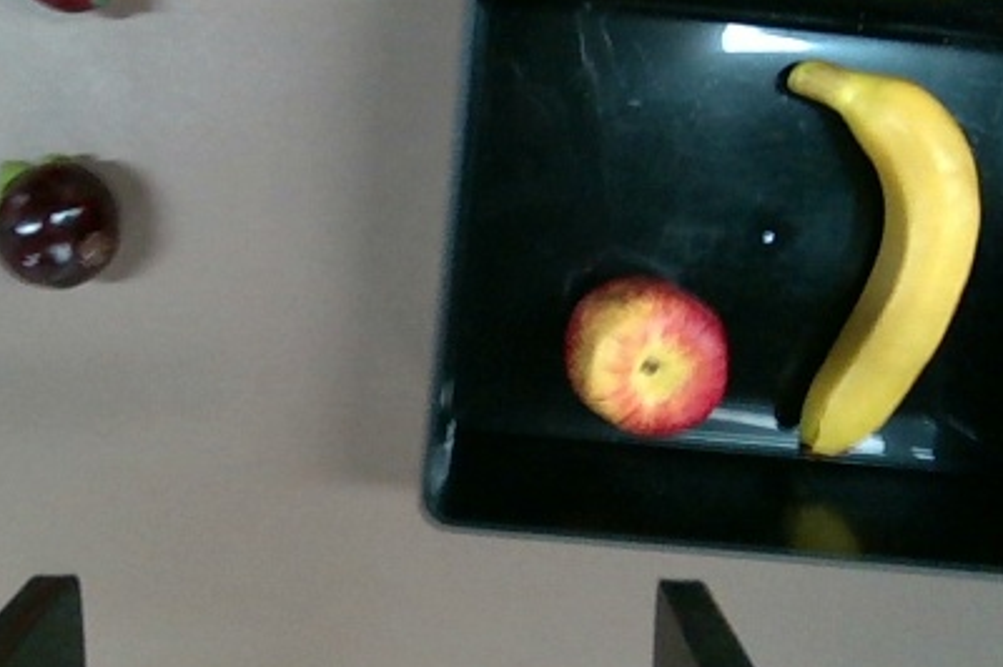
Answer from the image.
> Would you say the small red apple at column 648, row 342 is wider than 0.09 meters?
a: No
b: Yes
a
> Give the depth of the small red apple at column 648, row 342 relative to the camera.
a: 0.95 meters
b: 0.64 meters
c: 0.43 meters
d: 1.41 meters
c
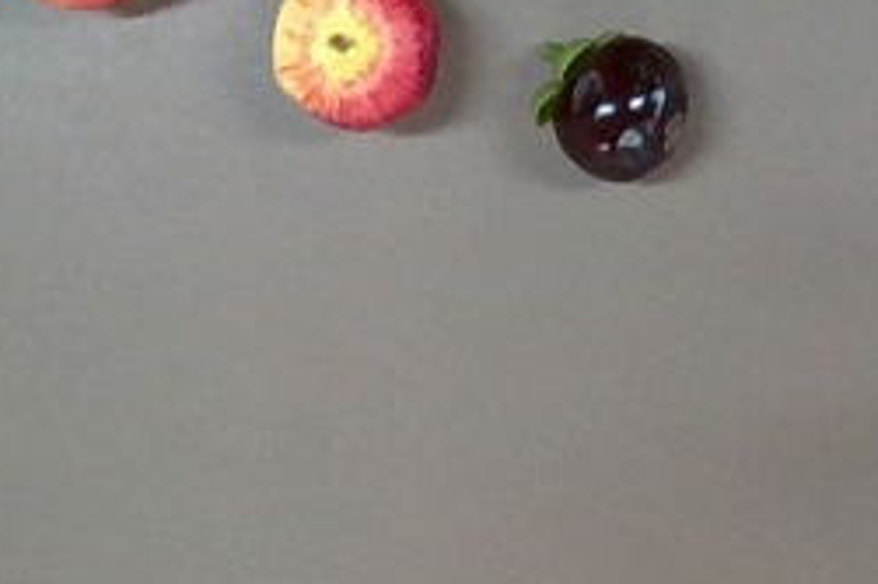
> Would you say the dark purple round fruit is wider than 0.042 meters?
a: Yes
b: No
a
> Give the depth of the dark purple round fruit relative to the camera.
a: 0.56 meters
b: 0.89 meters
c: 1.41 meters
a
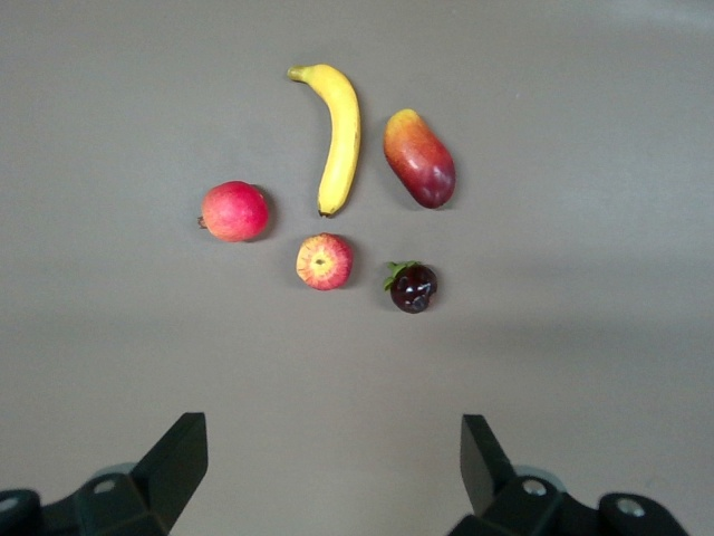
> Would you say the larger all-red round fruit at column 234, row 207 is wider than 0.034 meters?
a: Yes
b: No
a
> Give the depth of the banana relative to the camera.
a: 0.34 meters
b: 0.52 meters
b
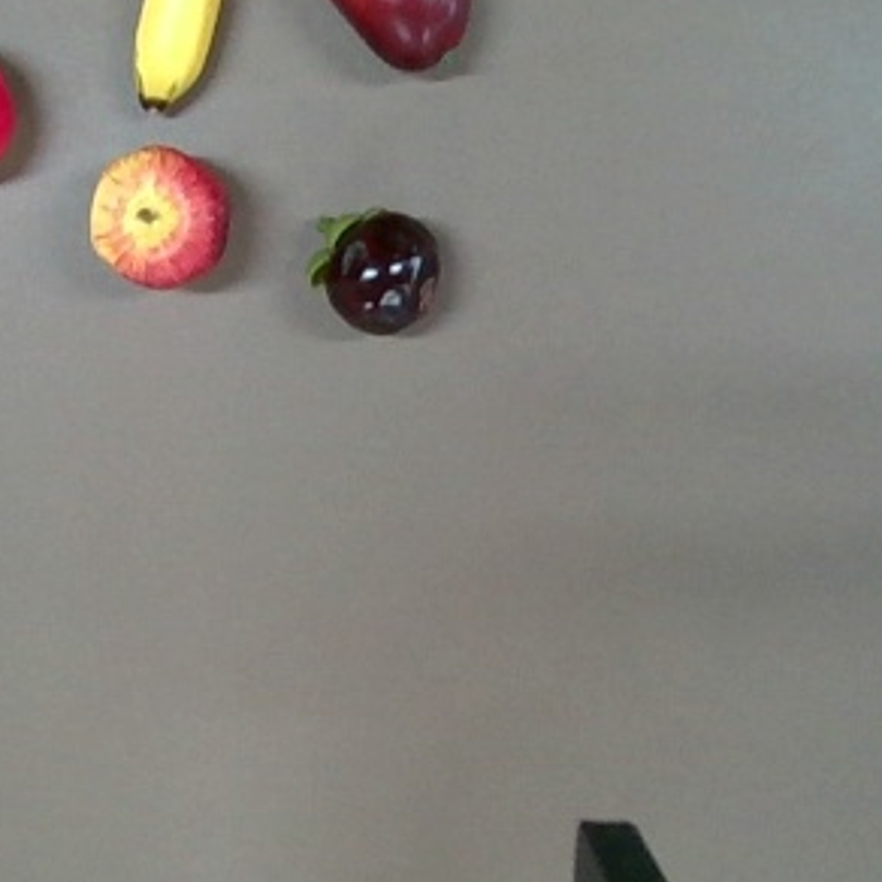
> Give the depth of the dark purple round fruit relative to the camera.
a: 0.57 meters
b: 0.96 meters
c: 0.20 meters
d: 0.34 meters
a
